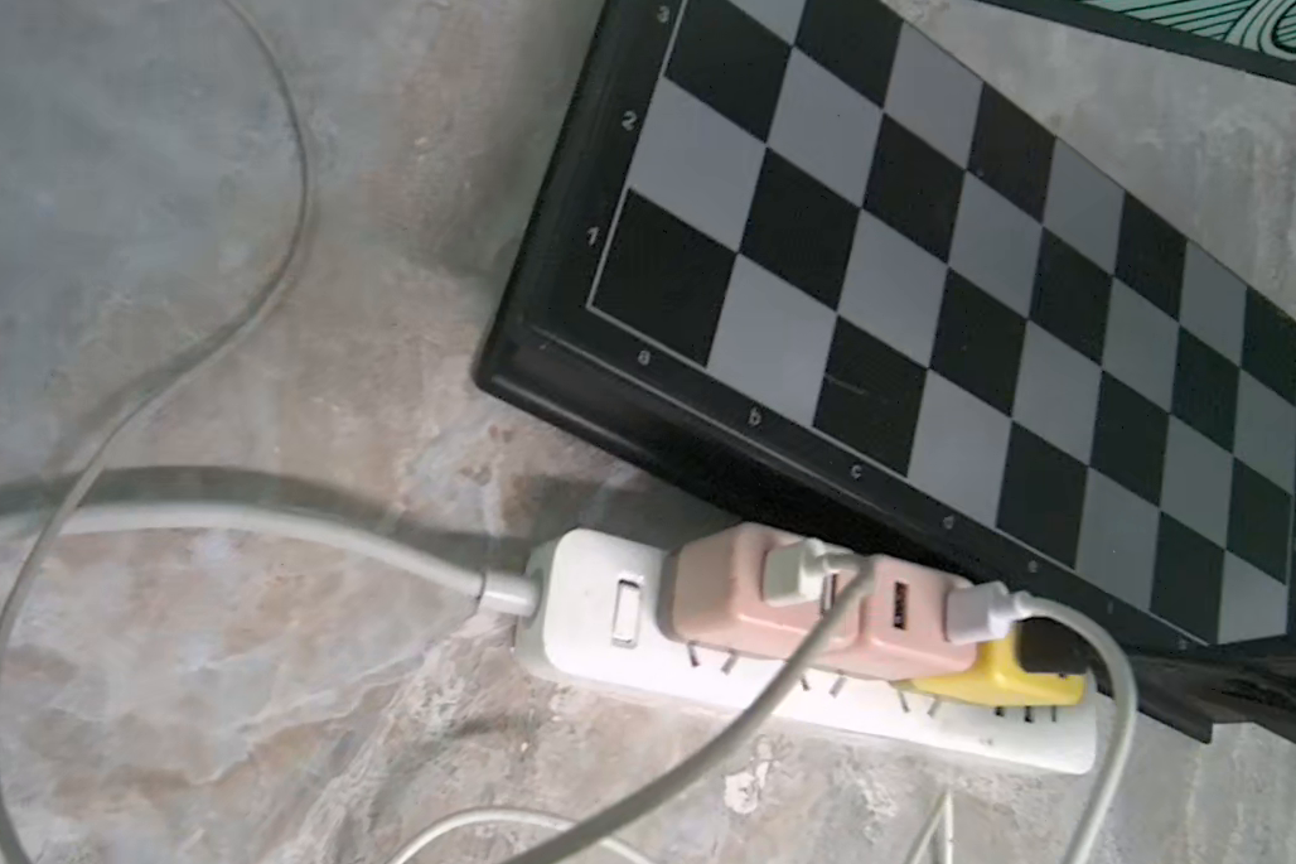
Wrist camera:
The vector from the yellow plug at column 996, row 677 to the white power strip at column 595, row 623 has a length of 12.1 centimetres.
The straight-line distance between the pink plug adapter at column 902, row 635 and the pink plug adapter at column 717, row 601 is 5.3 centimetres.
